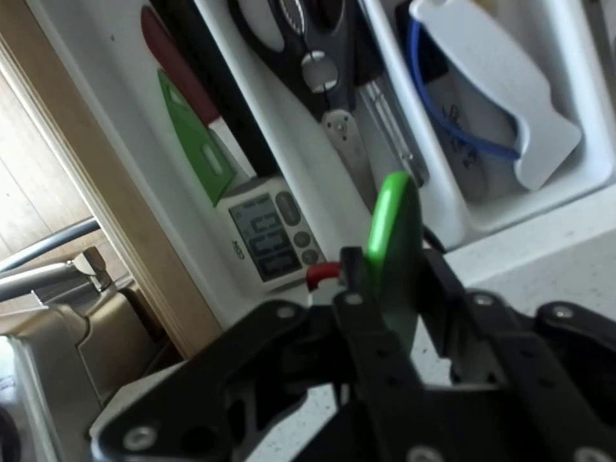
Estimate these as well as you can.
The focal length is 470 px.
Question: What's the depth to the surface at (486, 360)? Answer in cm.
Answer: The depth is 10.2 centimetres.

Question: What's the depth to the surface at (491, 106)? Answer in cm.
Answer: 31.9 centimetres, roughly.

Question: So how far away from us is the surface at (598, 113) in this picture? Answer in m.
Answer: It's about 0.282 metres away.

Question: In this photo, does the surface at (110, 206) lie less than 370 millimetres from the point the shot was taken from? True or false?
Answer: True.

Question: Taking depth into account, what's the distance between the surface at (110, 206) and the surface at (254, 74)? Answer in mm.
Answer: Around 128 millimetres, point to point.

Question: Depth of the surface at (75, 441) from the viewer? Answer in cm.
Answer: Approximately 24.5 centimetres.

